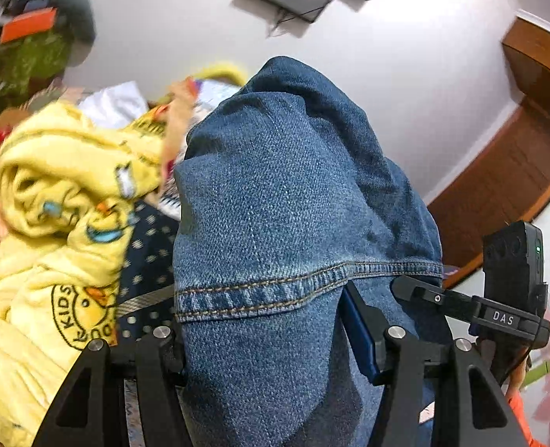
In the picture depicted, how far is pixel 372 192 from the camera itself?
153 millimetres

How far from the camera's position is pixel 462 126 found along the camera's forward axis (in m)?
1.453

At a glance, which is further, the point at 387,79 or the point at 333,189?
the point at 387,79

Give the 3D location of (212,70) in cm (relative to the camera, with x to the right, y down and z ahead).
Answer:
(-34.0, -81.7, 106.6)

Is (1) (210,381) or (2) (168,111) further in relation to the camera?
(2) (168,111)

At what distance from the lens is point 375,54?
1048 mm

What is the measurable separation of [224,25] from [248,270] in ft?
4.271

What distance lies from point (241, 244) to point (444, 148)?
2244mm

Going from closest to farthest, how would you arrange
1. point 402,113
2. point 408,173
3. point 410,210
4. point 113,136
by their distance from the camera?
point 410,210
point 113,136
point 402,113
point 408,173

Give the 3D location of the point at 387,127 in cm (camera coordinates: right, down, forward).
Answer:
(79.8, -68.4, 147.2)

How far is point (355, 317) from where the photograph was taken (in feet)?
0.293

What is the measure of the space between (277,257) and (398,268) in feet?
0.360

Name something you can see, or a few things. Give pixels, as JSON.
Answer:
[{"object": "yellow printed garment", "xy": [56, 214]}, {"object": "wooden door", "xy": [513, 160]}]

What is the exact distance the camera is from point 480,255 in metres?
1.003

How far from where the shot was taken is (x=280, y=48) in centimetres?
102.1

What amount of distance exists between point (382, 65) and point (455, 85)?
2.264 feet

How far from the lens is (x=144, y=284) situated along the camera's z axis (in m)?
0.238

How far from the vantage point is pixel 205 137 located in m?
0.126
